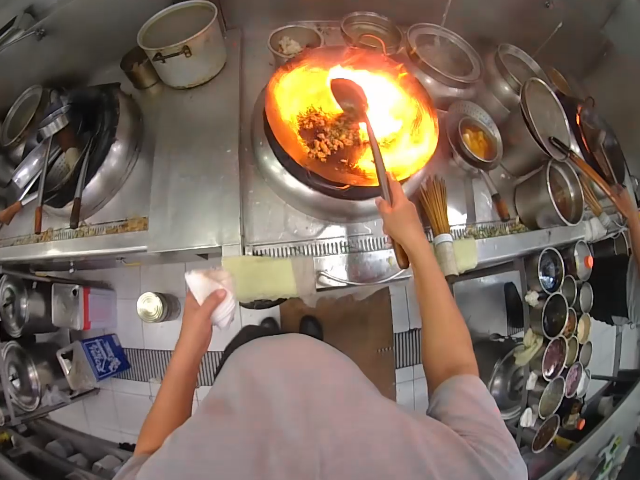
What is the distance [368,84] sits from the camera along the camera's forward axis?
2.301ft

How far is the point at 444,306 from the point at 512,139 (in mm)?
816

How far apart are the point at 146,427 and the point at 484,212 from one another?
3.536 feet

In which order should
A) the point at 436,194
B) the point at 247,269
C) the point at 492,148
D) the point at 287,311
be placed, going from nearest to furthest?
the point at 247,269 < the point at 436,194 < the point at 492,148 < the point at 287,311

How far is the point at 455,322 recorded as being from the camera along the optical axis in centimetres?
40.5

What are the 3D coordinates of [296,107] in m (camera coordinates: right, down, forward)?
(-0.058, -0.355, 0.710)

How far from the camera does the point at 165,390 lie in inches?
14.51

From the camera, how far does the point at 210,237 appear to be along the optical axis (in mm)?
714

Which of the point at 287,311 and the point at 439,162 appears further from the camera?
the point at 287,311

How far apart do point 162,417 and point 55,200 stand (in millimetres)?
782

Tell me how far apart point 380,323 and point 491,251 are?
2.875ft

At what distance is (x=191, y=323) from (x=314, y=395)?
238mm

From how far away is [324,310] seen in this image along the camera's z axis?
1.530 meters

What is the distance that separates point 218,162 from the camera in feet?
2.500

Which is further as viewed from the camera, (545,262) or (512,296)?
(512,296)

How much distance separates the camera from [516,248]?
2.648 feet

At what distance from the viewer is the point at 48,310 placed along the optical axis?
1024mm

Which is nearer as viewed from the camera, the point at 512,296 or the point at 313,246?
the point at 313,246

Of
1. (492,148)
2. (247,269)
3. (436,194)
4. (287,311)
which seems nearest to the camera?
(247,269)

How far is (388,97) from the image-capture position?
717mm

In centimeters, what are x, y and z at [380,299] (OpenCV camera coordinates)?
(34.0, 33.0, 156.0)

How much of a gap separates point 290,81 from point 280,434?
770mm

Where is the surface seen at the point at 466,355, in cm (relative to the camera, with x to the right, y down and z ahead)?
(24.1, 18.6, 39.6)
